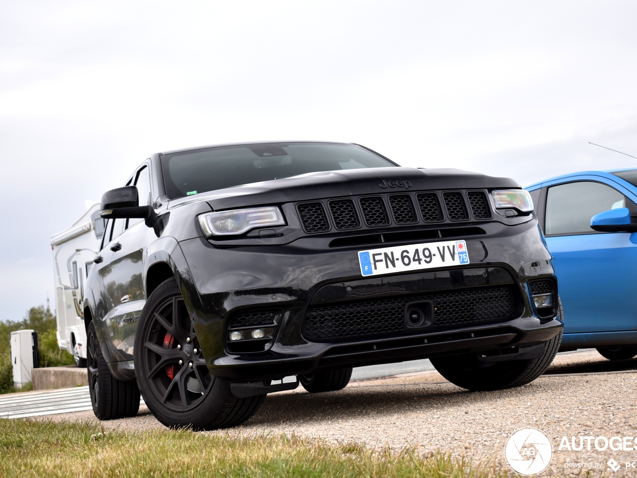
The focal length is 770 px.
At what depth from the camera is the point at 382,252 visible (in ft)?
12.6

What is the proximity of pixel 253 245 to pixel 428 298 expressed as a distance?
93 centimetres

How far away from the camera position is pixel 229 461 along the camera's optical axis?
2.78 m

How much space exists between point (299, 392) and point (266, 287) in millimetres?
4110

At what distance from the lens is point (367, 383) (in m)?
8.67

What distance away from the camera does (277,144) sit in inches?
221

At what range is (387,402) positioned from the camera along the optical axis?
4.99m

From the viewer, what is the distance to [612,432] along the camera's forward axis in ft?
9.44

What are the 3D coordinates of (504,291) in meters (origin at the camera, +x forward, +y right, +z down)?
(4.15, 1.00, 0.28)

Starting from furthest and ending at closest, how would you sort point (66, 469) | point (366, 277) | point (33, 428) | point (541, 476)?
point (33, 428) → point (366, 277) → point (66, 469) → point (541, 476)

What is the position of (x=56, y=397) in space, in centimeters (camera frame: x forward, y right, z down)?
(1327, -448, 270)

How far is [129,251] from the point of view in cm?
523

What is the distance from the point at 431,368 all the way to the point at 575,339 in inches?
164

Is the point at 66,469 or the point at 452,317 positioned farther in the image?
the point at 452,317

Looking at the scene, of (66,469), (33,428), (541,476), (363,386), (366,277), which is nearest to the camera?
(541,476)

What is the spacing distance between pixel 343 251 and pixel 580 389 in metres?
1.57

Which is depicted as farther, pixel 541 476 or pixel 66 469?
pixel 66 469

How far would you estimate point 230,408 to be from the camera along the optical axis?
13.2 ft

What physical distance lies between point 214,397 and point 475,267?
150cm

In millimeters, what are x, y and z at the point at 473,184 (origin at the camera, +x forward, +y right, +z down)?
(4260, 853, -301)

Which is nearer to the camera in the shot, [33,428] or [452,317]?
[452,317]

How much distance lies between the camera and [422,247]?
3.92 meters

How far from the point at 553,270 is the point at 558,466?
202cm
